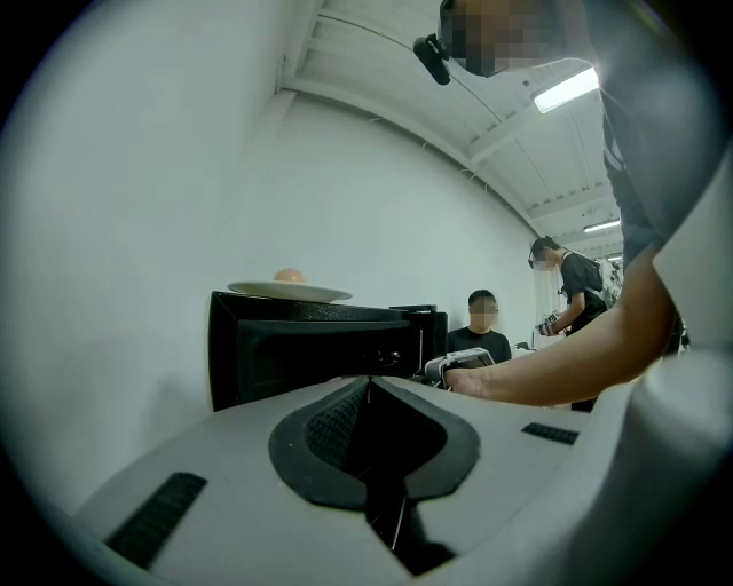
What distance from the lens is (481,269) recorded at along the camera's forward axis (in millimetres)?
1477

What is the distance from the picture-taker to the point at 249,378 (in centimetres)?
11.9

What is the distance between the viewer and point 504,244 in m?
1.75

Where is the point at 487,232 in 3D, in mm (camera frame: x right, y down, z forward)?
(1273, -620, 1581)

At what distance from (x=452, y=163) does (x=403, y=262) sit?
1371 mm

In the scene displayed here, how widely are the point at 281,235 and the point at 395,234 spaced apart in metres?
0.69

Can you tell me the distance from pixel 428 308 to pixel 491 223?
1974mm

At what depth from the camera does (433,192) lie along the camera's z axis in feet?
4.19

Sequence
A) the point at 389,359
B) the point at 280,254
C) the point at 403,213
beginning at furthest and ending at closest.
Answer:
the point at 403,213
the point at 280,254
the point at 389,359

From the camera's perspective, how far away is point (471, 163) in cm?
133.6

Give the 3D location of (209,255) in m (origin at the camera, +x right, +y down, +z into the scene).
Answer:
(-0.739, -0.164, 0.629)

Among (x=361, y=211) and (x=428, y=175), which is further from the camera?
(x=428, y=175)

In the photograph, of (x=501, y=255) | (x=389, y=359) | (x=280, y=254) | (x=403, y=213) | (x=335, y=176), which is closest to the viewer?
(x=389, y=359)

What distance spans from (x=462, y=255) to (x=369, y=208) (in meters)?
0.89

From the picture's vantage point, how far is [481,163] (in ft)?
4.51

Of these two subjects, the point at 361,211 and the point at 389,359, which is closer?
the point at 389,359

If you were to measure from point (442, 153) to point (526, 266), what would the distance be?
6.660ft

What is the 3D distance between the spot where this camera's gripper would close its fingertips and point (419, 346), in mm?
304

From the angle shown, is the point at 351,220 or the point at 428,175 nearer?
the point at 351,220

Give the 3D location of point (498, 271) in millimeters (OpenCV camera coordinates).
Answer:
(1436, -209, 1629)

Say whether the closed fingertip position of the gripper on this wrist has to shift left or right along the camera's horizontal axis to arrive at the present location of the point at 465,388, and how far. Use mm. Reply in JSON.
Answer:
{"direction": "right", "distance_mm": 125}

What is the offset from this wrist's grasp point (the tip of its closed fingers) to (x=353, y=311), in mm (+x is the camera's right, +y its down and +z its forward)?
(-27, -26, 109)

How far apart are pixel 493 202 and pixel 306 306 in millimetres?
2510

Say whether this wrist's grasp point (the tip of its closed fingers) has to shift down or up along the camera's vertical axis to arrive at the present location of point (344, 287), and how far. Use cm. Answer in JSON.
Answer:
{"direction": "up", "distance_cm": 7.0}

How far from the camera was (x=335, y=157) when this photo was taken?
0.95 m

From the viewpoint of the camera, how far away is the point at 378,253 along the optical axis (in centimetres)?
103.0

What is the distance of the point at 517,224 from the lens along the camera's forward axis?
79.79 inches
